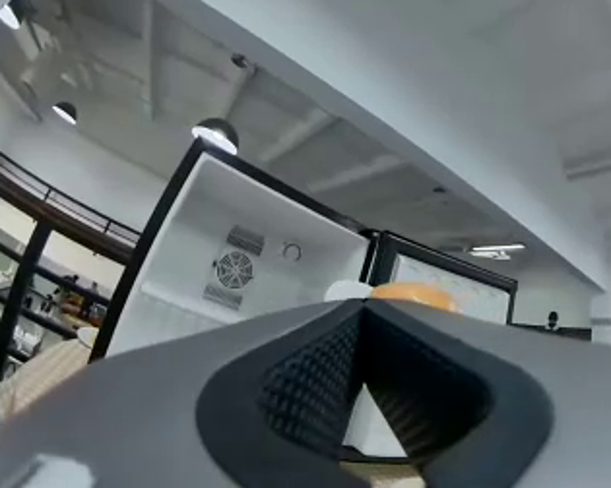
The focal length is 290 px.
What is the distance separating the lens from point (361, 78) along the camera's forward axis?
1.567 meters

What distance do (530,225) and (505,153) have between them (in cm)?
80.4

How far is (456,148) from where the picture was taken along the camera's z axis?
6.426 feet

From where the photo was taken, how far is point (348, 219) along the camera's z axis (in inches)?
23.45

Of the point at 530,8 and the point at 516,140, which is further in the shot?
the point at 516,140

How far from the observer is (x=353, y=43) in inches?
61.10

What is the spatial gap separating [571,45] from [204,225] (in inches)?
128.32

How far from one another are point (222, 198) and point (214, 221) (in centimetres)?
7.2

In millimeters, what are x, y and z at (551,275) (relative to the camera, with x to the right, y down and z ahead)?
(4692, 923, 4639)

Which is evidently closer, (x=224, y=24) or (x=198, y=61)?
(x=224, y=24)

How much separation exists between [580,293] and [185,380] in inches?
261.96

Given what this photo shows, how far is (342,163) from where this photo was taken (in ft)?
14.455

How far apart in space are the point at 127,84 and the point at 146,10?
1693 mm

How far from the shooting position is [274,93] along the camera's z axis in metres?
3.517

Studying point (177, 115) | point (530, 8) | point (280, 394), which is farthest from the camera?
point (177, 115)

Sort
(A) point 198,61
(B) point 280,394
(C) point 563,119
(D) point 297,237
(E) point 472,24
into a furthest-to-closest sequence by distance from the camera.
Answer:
(A) point 198,61 > (C) point 563,119 > (E) point 472,24 > (D) point 297,237 > (B) point 280,394

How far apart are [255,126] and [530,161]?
3.906 m

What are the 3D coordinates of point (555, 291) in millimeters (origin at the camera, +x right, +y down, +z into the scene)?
(4696, 1231, 4565)

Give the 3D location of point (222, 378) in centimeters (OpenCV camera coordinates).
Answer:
(-2.0, 3.3, 7.2)

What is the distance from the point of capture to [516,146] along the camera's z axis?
242.8 cm

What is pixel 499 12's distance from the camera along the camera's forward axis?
65.05 inches

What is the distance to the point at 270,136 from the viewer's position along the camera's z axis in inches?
175.35

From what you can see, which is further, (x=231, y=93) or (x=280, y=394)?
(x=231, y=93)
